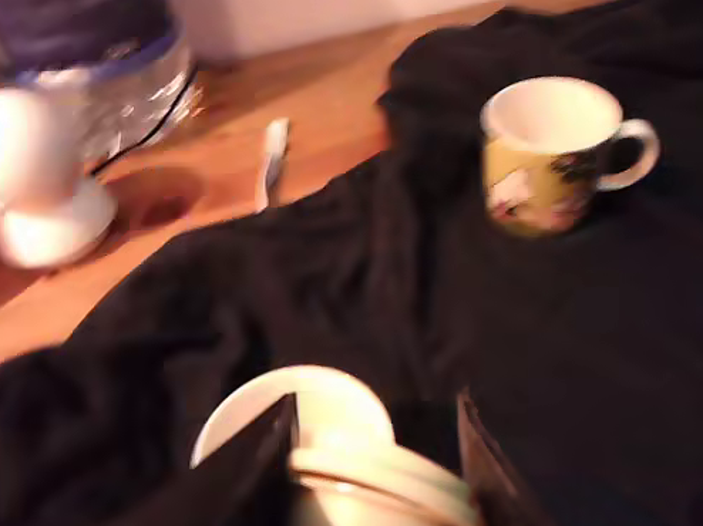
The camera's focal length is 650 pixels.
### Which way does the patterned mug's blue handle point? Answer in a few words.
The handle is white, pointing right.

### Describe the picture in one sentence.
A gripper is at a pale cup or similar round object on a black cloth, with a patterned mug farther back and a white object and a clear plastic container on a wooden surface to the left.

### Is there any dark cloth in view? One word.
Yes

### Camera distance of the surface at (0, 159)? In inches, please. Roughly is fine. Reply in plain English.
As far as I can tell, the surface at (0, 159) is 16 inches from the camera.

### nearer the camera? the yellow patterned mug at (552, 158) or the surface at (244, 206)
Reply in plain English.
Measured from the camera, the closer of the yellow patterned mug at (552, 158) and the surface at (244, 206) is the yellow patterned mug at (552, 158).

